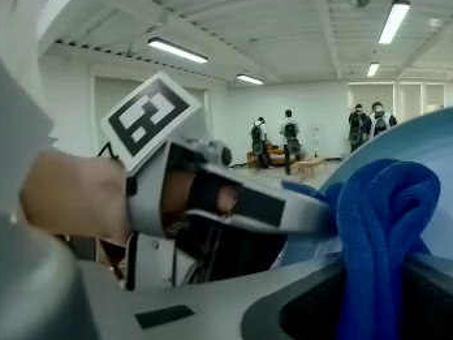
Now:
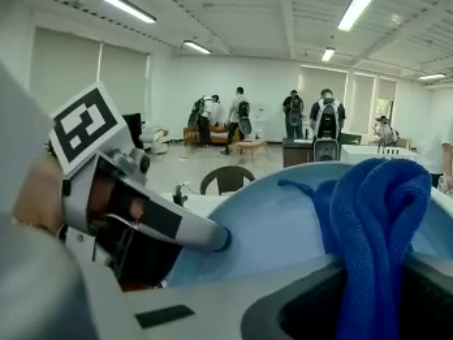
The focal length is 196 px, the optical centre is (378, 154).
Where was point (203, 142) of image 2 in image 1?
[265, 164]
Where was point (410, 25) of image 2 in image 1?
[450, 26]
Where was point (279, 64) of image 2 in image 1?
[327, 85]
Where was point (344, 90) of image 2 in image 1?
[393, 101]
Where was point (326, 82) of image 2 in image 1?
[375, 96]
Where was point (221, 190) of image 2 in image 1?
hidden
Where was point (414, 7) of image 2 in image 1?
[451, 7]
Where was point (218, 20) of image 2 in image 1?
[265, 52]
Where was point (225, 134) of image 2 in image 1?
[283, 155]
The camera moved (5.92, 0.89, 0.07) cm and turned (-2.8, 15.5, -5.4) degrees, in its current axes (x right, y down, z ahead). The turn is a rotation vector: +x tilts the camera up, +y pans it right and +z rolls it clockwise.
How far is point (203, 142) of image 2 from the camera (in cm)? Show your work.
Match in image 1: (265, 164)
Lens distortion: too large to triangulate
Estimated depth ≈ 384.2 cm
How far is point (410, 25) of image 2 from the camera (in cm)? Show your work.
Match in image 1: (450, 26)
Lens distortion: too large to triangulate
Estimated depth ≈ 272.6 cm
